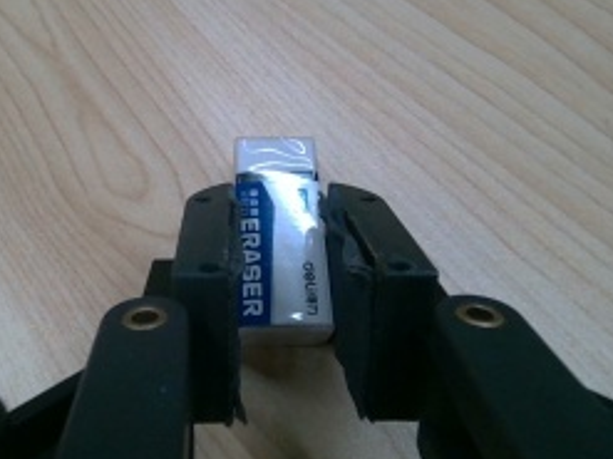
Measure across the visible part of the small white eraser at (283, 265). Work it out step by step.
Physical size ≈ 3.6 cm
Endpoints: (282, 137), (285, 343)
Size in the image = sqrt((285 - 282)^2 + (343 - 137)^2) = 206 px
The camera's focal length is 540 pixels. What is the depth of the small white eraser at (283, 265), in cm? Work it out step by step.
Depth = focal length * physical size / size in the image = 540 * 3.6 / 206 = 9.4 cm
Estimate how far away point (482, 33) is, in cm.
15.3
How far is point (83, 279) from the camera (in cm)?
11.4
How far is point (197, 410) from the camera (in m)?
0.07
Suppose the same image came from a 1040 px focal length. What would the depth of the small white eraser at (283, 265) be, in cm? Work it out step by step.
Depth = focal length * physical size / size in the image = 1040 * 3.6 / 206 = 18.2 cm
